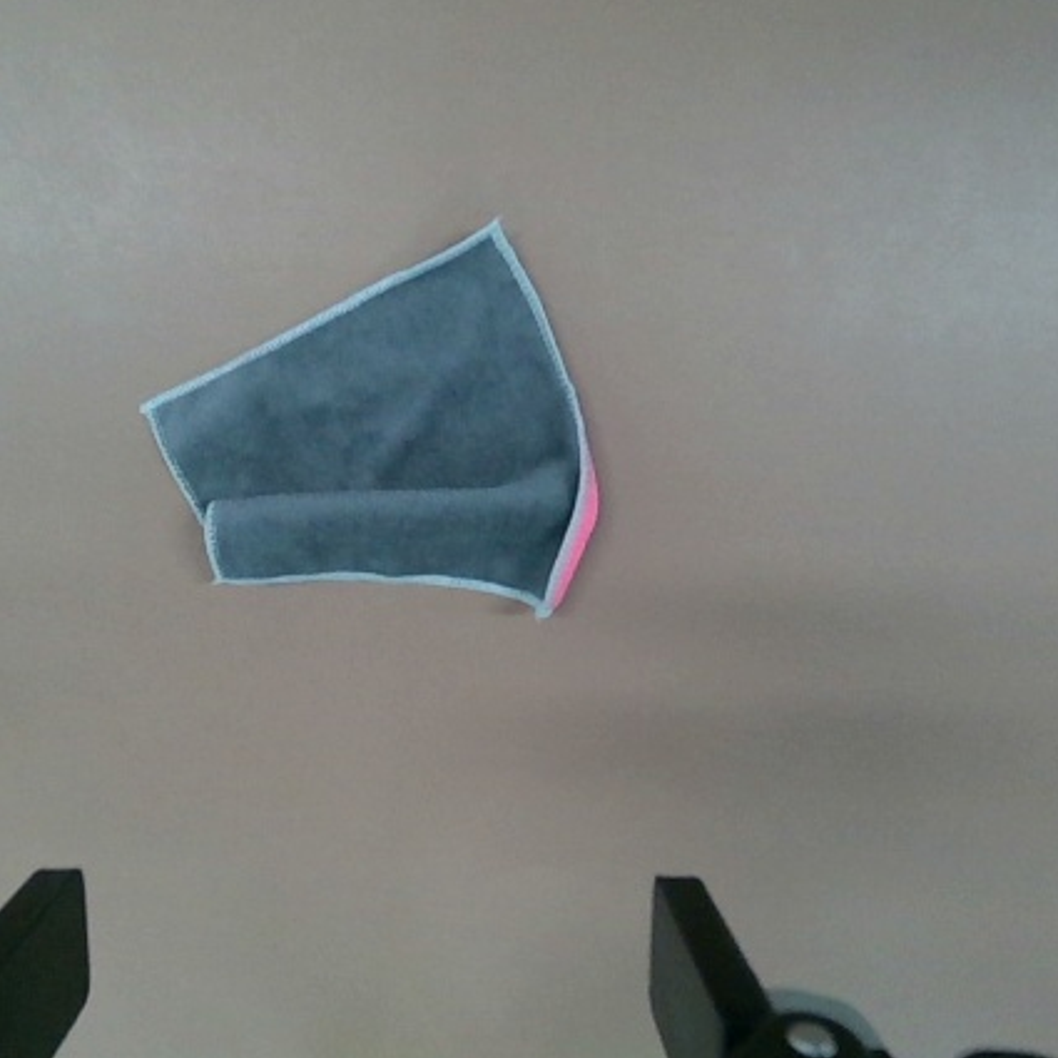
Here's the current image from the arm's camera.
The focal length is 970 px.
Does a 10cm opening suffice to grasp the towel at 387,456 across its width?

no

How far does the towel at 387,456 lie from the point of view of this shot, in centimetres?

57.0

